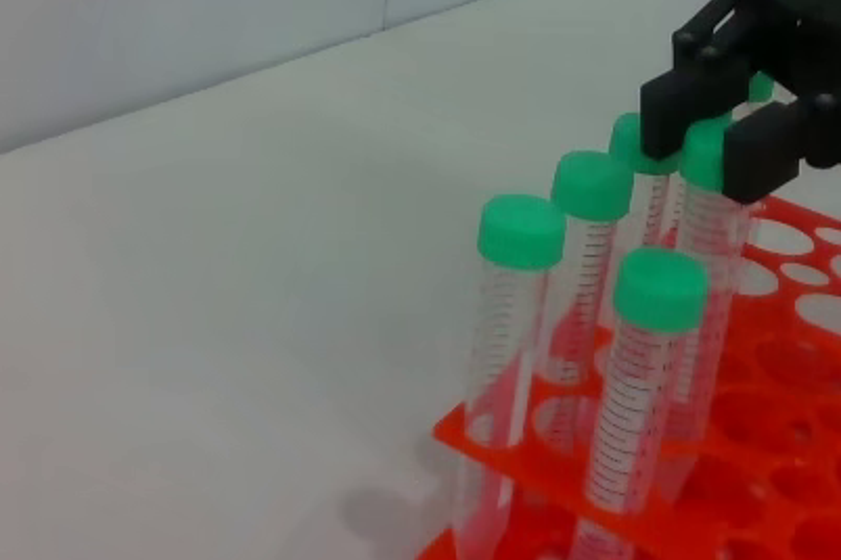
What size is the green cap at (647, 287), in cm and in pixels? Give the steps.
Actual size ≈ 2.0 cm
Edge pixels: (617, 282), (703, 299)
Apparent size = √((703 − 617)² + (299 − 282)²) = 88 px
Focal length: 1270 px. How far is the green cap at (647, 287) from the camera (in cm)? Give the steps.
Depth = focal length × actual size ÷ apparent size = 1270 × 2.0 ÷ 88 = 28.9 cm
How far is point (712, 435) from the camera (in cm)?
35.3
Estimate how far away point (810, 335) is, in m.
0.401
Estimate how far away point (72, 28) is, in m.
0.558
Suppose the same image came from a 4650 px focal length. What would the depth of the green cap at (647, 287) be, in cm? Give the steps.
Depth = focal length × actual size ÷ apparent size = 4650 × 2.0 ÷ 88 = 105.7 cm
